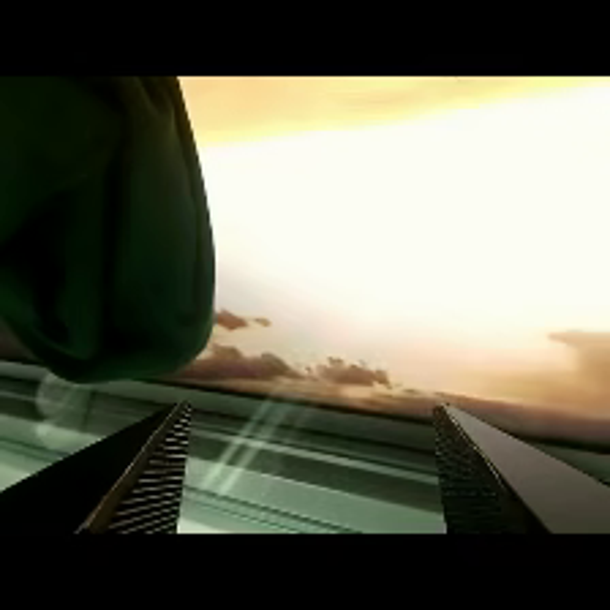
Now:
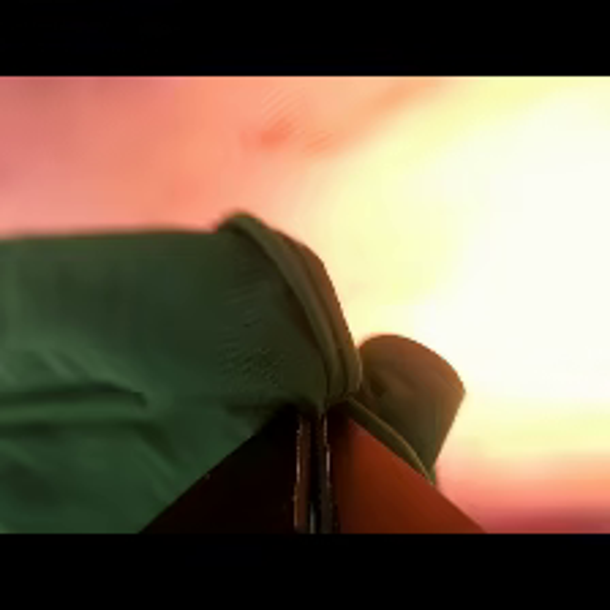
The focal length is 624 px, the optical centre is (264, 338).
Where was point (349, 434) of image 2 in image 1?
on the gripper
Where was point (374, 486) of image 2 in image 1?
on the gripper
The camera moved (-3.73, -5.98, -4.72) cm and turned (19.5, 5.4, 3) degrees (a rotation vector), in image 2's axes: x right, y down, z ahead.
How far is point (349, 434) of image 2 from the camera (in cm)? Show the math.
Same point in image 1: it moves with the camera, so can't triangulate
Depth by eye ≈ 13.7 cm
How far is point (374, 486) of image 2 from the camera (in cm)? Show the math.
Same point in image 1: it moves with the camera, so can't triangulate
Depth by eye ≈ 11.8 cm
